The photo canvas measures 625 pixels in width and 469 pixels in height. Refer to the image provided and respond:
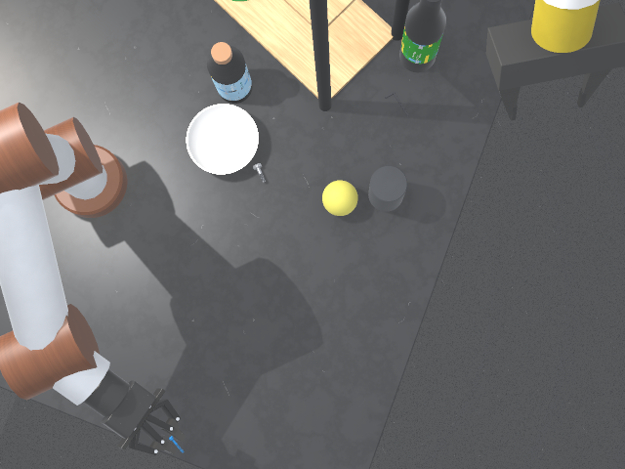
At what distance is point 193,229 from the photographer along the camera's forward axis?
1.283 metres

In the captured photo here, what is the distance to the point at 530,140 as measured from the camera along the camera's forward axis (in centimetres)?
218.8

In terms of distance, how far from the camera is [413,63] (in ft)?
4.186

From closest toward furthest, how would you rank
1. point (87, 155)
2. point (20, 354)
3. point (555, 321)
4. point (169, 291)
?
point (20, 354) < point (87, 155) < point (169, 291) < point (555, 321)

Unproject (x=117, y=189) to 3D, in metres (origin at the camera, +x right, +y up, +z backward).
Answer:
(-0.311, 0.073, -1.262)

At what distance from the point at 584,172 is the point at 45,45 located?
1.466 m

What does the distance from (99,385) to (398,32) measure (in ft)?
2.368

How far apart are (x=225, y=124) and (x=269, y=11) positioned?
20.8 centimetres

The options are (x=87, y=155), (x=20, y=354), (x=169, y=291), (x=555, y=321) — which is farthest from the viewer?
(x=555, y=321)

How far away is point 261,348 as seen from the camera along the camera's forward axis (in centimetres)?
124.9

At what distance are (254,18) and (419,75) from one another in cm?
29.3

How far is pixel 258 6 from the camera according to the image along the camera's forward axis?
1.329m

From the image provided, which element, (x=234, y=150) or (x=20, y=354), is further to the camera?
(x=234, y=150)

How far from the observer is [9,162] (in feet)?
2.751

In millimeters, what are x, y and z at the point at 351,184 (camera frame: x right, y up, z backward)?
(61, 79, -1248)

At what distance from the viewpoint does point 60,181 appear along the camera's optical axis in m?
1.102

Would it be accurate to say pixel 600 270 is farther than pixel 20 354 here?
Yes

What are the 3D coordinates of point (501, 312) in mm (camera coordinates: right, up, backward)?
(507, -208, -2119)

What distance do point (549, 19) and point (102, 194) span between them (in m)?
0.757

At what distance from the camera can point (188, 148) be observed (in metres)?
1.271

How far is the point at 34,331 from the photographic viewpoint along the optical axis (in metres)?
0.950

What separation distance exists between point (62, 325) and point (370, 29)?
699mm
